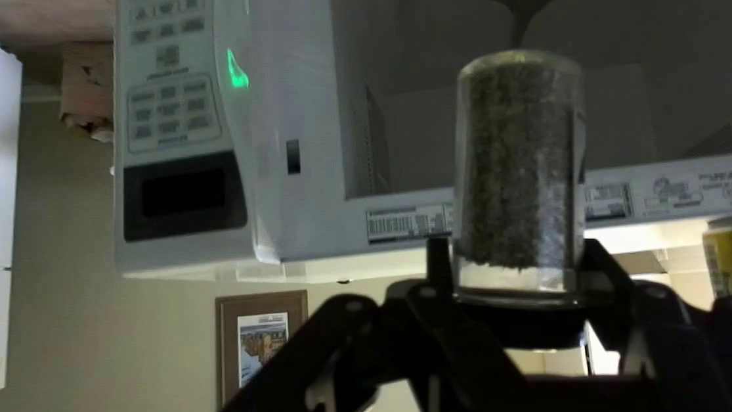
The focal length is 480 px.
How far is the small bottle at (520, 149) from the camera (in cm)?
15.3
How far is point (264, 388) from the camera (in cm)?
9.0
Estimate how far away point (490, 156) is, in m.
0.155
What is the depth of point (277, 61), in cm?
33.3
